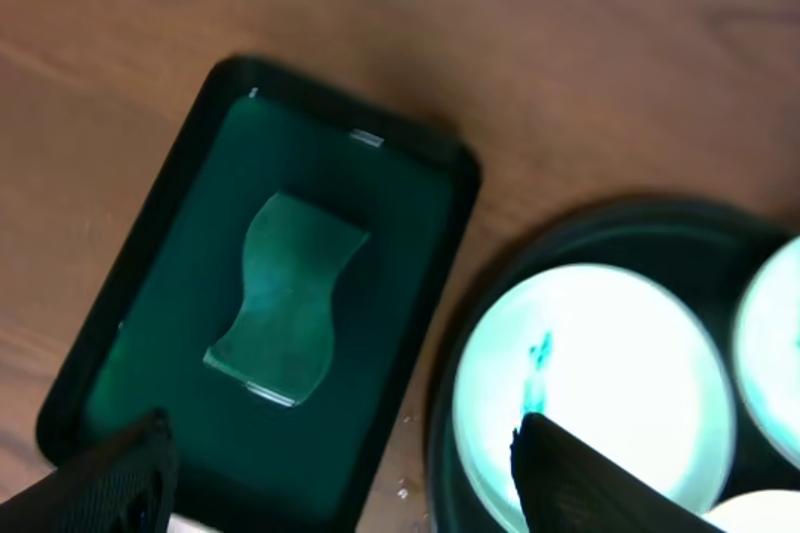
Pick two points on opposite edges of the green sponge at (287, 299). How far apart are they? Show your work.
Physical size: about 12.2 cm
Edges: (255, 394), (318, 209)
Apparent size = sqrt((318 - 255)^2 + (394 - 209)^2) = 195 px
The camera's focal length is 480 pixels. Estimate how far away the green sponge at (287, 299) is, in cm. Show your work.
Depth = focal length * physical size / apparent size = 480 * 12.2 / 195 = 30.0 cm
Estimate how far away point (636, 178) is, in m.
0.367
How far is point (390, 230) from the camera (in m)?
0.341
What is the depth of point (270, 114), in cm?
34.8
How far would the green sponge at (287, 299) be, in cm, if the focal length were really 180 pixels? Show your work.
Depth = focal length * physical size / apparent size = 180 * 12.2 / 195 = 11.3 cm
